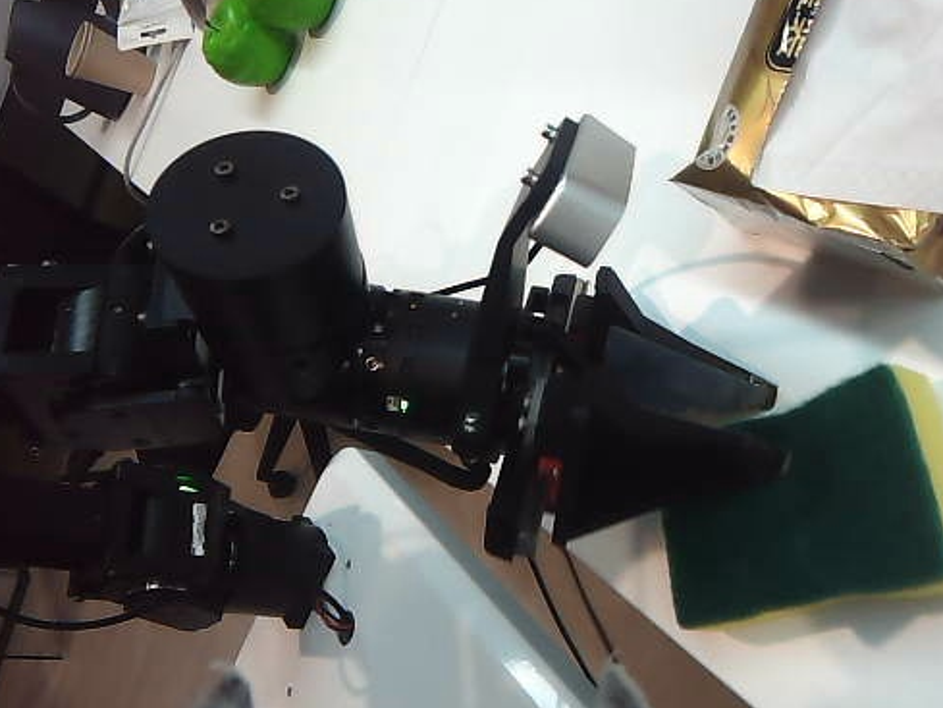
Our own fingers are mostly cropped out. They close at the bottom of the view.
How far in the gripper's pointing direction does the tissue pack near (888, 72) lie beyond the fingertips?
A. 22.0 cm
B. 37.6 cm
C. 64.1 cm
A.

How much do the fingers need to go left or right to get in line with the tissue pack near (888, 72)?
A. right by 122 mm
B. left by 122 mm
A.

